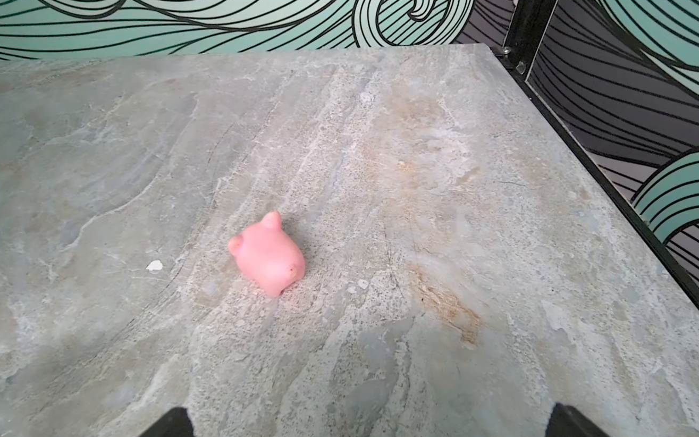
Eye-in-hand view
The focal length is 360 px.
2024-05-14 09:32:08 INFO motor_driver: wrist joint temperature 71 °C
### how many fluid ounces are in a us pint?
there are 16 us fluid ounces in a us pint.

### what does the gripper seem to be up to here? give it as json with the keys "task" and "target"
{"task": "reaching to pick up an object", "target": "small pink toy"}

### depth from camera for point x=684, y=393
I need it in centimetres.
17.0

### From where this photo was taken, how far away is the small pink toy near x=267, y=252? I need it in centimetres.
19.4

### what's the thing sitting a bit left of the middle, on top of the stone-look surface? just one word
toy

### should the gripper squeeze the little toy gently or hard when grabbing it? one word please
gently

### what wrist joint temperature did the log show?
the log showed a wrist joint temperature of 71 °c.

